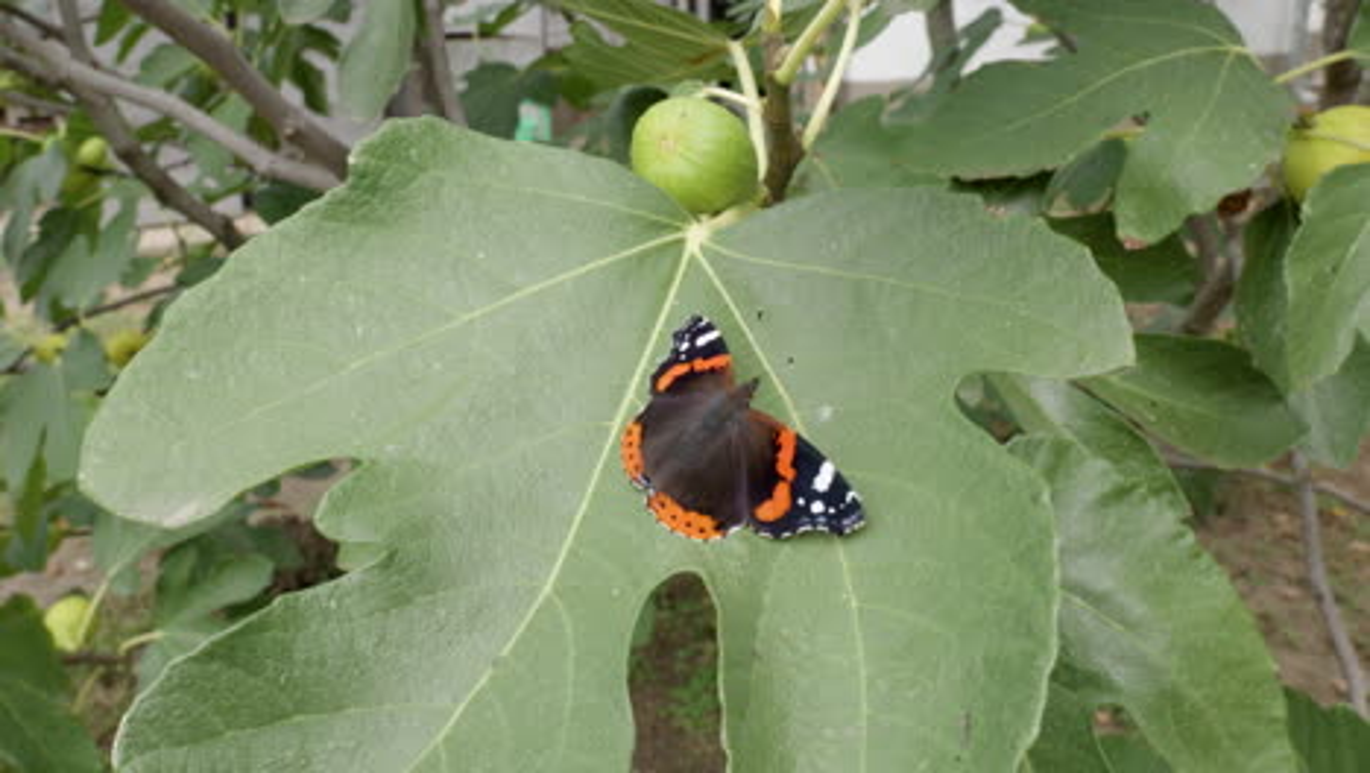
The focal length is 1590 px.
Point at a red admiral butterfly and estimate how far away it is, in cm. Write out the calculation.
Location: (727, 452)
Edge pixels: (651, 387), (841, 534)
Size in pixels = √((841 − 651)² + (534 − 387)²) = 240 px
True size ≈ 5.0 cm
Distance from the camera = focal length × true size ÷ size in pixels = 1590 × 5.0 ÷ 240 = 33.1 cm
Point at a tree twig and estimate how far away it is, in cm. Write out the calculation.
Location: (1327, 587)
Edge pixels: (1292, 455), (1362, 715)
Size in pixels = √((1362 − 1292)² + (715 − 455)²) = 269 px
True size ≈ 10.7 cm
Distance from the camera = focal length × true size ÷ size in pixels = 1590 × 10.7 ÷ 269 = 63.2 cm
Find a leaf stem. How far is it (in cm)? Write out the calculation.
Location: (750, 106)
Edge pixels: (736, 42), (765, 177)
Size in pixels = √((765 − 736)² + (177 − 42)²) = 138 px
True size ≈ 3.5 cm
Distance from the camera = focal length × true size ÷ size in pixels = 1590 × 3.5 ÷ 138 = 40.3 cm
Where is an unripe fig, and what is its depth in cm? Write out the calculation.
Location: (695, 153)
Edge pixels: (639, 118), (753, 191)
Size in pixels = √((753 − 639)² + (191 − 118)²) = 135 px
True size ≈ 3.2 cm
Distance from the camera = focal length × true size ÷ size in pixels = 1590 × 3.2 ÷ 135 = 37.7 cm
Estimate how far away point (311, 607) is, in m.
0.315
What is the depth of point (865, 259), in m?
0.365
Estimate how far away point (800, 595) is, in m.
0.321
